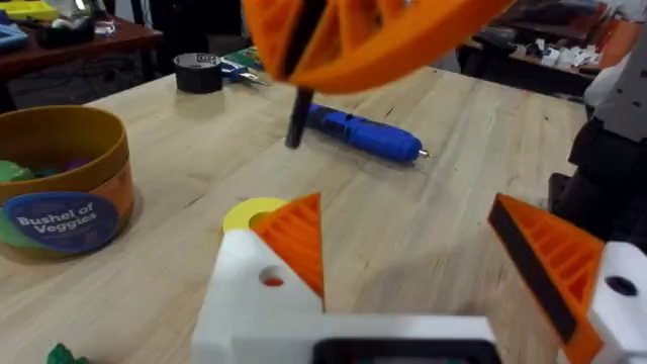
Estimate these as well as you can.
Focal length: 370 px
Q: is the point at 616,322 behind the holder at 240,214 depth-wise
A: no
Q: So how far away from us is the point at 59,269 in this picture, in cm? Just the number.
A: 33.8
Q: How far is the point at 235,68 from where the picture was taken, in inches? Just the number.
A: 29.2
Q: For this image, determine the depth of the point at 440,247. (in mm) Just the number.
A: 408
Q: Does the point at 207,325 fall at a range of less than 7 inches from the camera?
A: yes
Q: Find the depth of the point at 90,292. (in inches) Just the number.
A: 12.7
